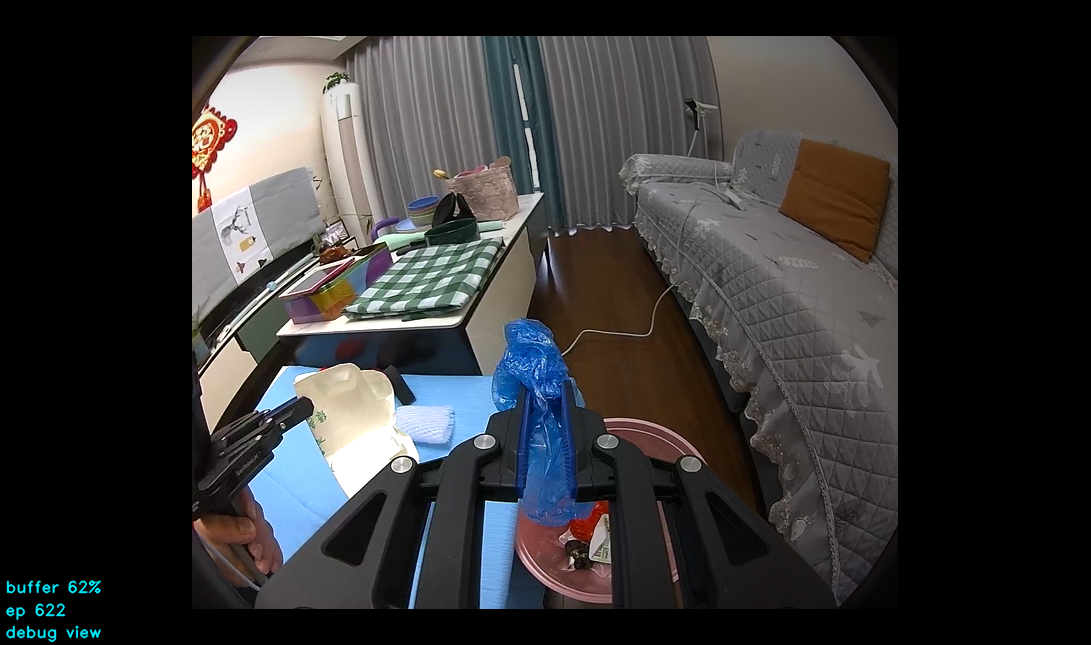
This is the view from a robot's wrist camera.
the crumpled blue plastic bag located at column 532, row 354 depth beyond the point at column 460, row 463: 57 millimetres
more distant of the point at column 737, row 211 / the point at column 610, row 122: the point at column 610, row 122
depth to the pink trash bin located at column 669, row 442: 312 millimetres
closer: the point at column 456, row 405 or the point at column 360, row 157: the point at column 456, row 405
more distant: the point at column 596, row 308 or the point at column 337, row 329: the point at column 596, row 308
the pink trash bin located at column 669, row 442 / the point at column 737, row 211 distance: 850 millimetres
